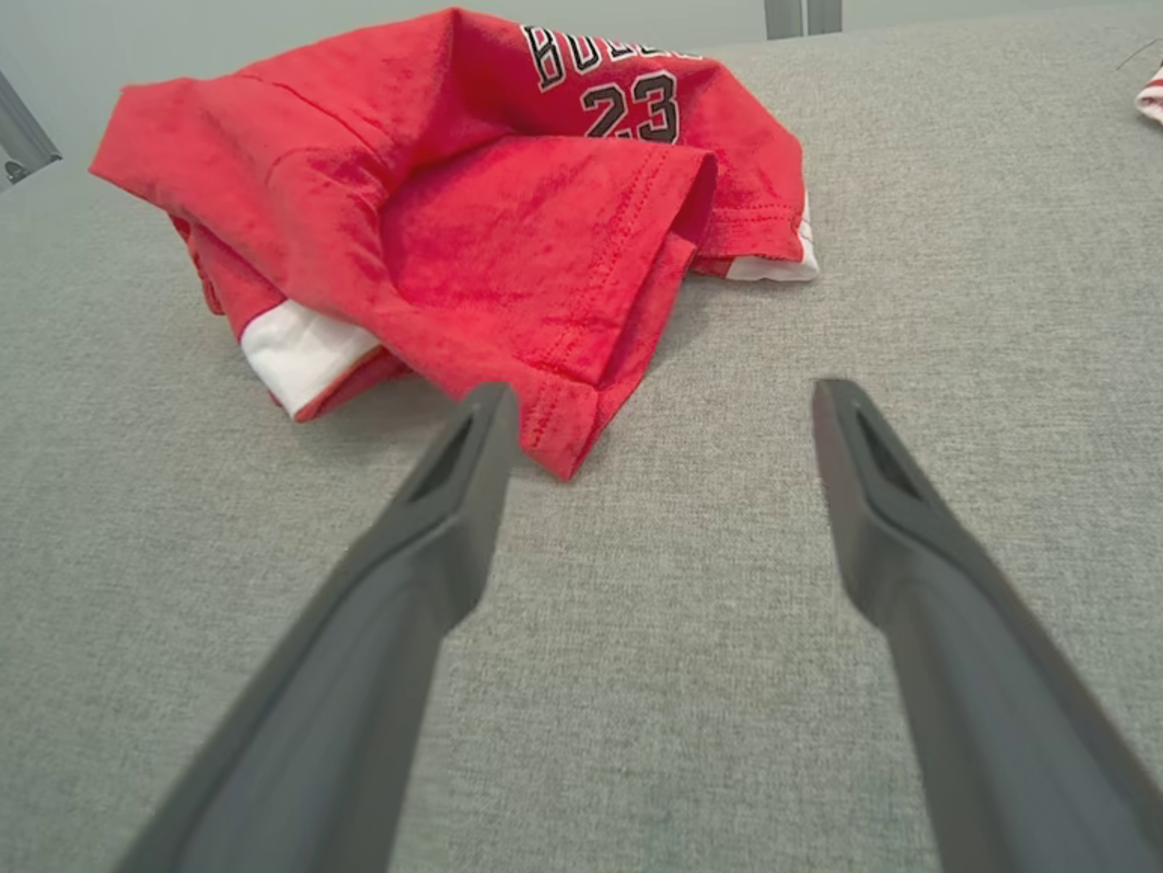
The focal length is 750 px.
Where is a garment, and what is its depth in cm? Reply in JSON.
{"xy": [452, 184], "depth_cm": 24.5}
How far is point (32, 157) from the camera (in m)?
0.963
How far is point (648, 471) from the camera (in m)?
0.219
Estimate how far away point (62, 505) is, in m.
0.263
